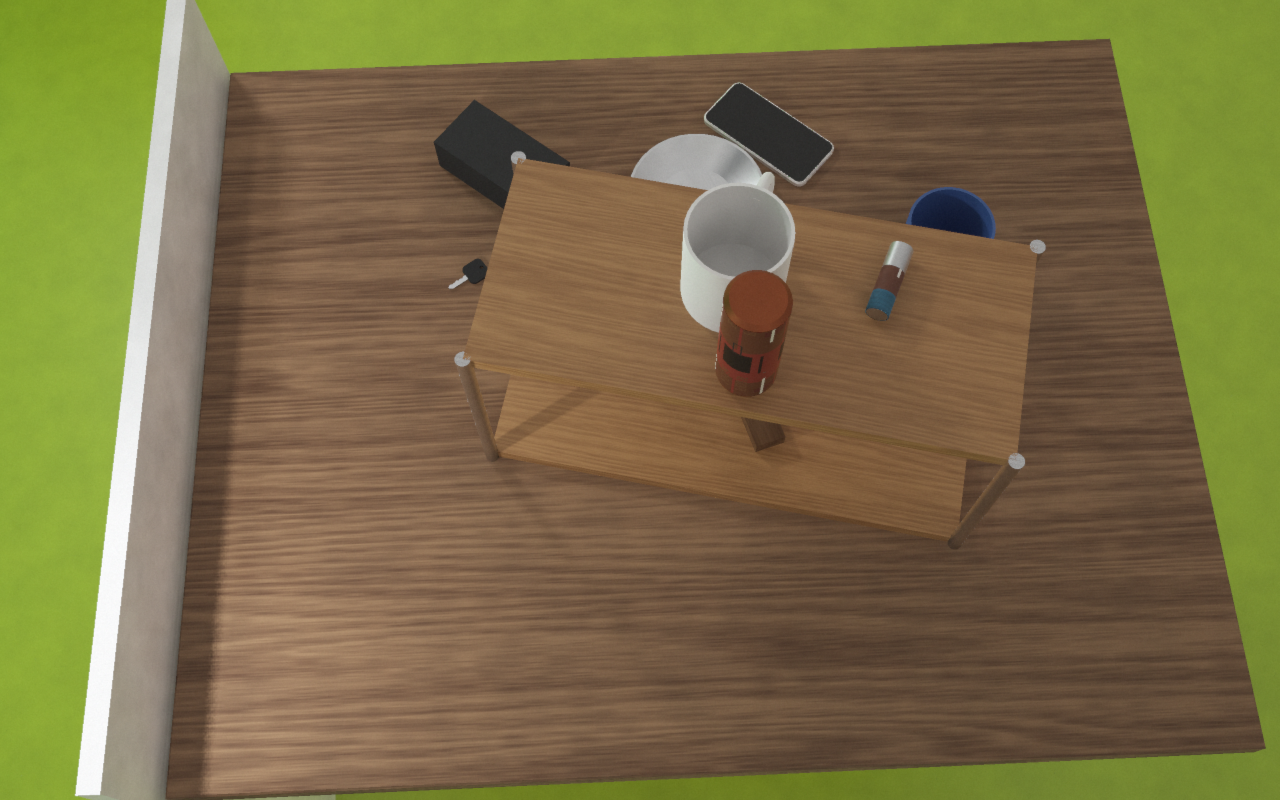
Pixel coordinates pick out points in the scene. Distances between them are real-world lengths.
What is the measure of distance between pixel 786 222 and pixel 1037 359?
1.455 feet

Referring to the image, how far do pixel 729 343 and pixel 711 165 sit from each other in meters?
0.491

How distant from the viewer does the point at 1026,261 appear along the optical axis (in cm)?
116.6

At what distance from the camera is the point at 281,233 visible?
1453 mm

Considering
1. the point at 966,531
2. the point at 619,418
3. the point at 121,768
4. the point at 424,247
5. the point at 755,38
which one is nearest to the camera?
the point at 121,768

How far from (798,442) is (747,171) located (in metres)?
0.321

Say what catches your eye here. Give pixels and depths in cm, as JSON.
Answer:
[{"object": "mug", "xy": [732, 243], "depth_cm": 116.9}, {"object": "battery", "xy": [889, 281], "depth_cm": 113.5}]

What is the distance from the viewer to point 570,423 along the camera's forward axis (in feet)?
4.431

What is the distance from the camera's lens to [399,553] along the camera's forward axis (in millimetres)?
1314

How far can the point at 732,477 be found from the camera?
1.327m

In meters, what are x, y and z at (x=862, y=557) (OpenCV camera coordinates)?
(0.220, 0.156, 1.310)

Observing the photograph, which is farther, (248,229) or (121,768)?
(248,229)

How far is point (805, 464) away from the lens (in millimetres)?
1332

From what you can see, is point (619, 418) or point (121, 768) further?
point (619, 418)

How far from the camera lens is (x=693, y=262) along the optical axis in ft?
3.481

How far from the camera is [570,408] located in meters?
1.357

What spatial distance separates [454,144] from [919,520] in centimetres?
63.5

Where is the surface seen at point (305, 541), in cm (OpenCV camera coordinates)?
(-33.3, 14.1, 131.9)
